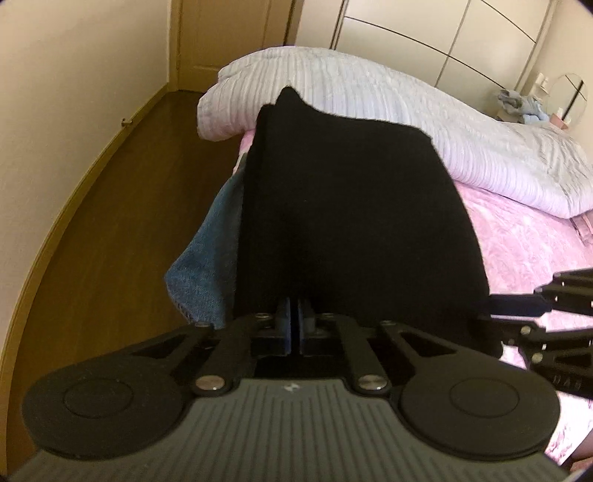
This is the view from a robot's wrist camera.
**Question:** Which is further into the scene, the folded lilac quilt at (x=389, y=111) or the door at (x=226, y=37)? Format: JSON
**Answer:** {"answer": "door"}

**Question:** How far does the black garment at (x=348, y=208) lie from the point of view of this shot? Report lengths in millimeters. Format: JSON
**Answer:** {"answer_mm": 180}

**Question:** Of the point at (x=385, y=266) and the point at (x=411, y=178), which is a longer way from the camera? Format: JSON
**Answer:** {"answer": "point at (x=411, y=178)"}

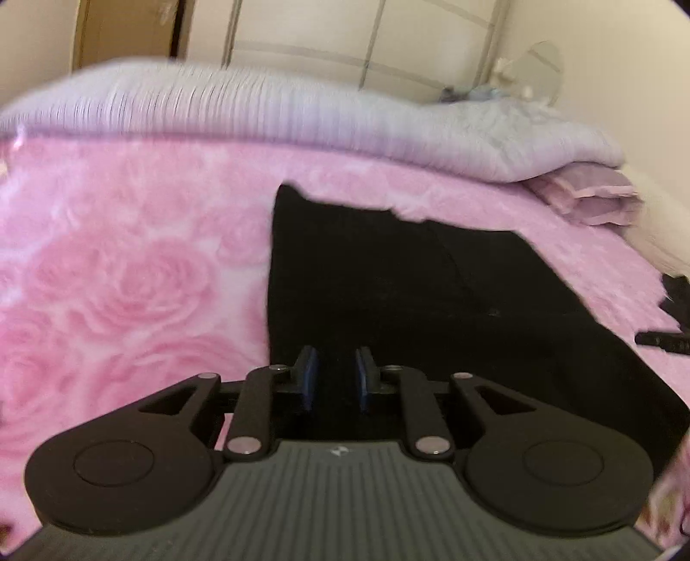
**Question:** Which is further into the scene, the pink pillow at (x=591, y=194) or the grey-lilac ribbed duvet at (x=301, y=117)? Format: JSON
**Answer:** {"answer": "pink pillow"}

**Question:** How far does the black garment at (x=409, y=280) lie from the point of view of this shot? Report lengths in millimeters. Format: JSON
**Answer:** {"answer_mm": 307}

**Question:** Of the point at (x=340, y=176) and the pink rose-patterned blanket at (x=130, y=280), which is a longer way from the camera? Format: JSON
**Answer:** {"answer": "point at (x=340, y=176)"}

